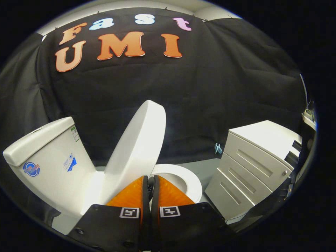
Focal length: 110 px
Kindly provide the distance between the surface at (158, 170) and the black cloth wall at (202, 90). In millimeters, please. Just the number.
916

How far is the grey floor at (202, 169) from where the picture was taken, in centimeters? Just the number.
110.8

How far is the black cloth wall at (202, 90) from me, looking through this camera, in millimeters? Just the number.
1052

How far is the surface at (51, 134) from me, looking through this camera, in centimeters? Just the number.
21.7

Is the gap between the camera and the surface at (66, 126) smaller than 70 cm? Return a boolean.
true

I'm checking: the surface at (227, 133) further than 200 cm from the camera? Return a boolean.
false

